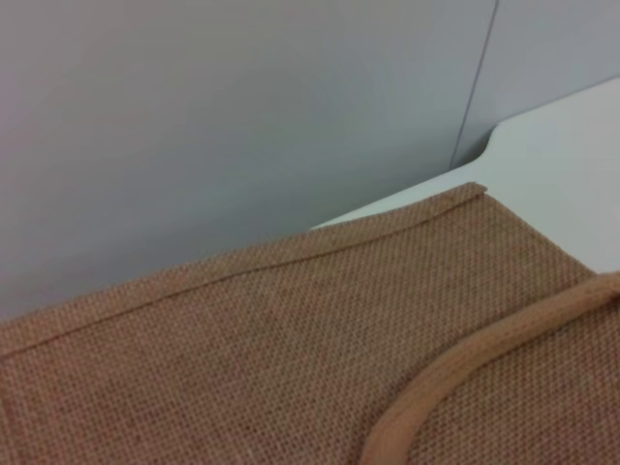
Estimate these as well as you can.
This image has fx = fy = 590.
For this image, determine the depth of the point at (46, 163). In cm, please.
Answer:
Approx. 23.4 cm.
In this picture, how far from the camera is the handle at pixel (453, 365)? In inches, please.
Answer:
Approx. 8.8 in.
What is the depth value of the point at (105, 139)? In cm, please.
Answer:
Approx. 24.3 cm.
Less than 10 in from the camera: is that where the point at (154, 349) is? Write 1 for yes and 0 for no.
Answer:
1
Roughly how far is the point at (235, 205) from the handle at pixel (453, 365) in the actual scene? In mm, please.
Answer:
Approx. 140 mm.
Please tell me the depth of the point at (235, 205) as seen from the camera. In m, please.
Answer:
Approx. 0.307 m.
